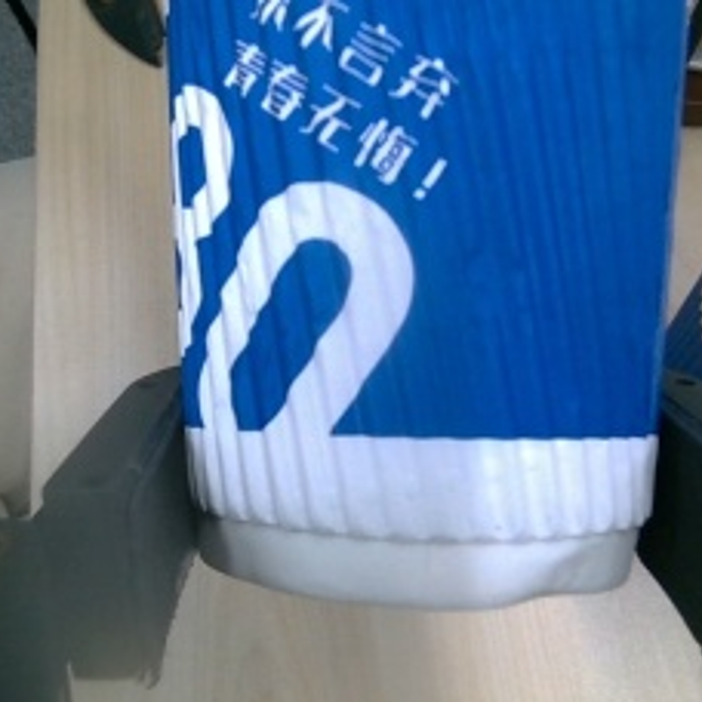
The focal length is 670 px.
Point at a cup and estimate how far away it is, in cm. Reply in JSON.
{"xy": [420, 309], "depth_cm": 6.7}
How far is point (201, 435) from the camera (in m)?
0.076
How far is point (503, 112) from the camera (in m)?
0.063
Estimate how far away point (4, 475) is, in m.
0.348
